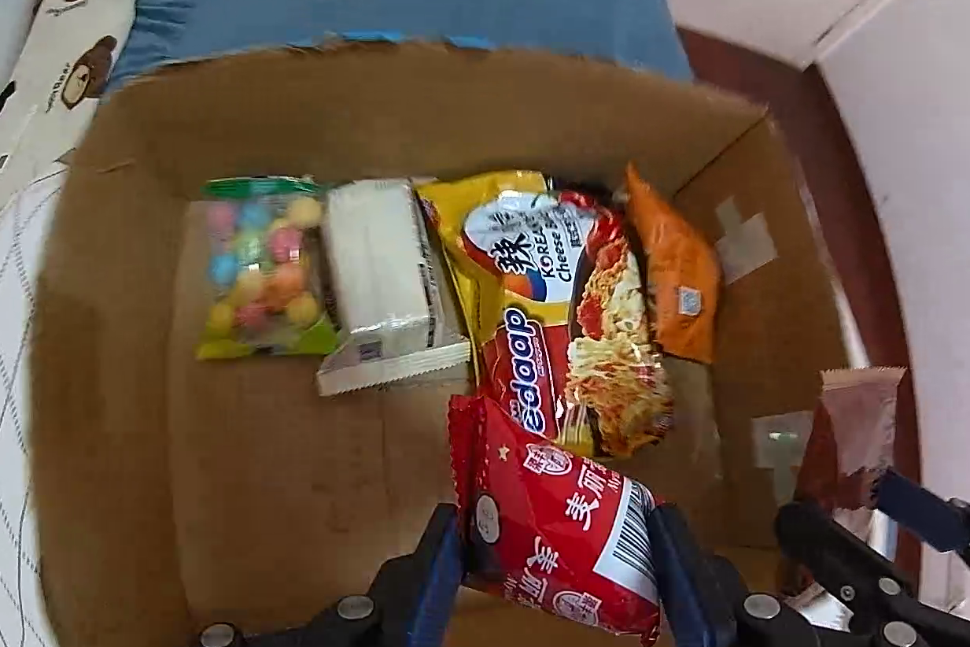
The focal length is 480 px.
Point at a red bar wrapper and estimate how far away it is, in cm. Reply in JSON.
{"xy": [552, 526], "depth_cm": 9.5}
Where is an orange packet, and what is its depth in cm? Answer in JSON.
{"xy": [684, 273], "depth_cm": 23.5}
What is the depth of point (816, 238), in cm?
20.3
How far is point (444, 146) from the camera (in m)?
0.216
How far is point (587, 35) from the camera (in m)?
0.691
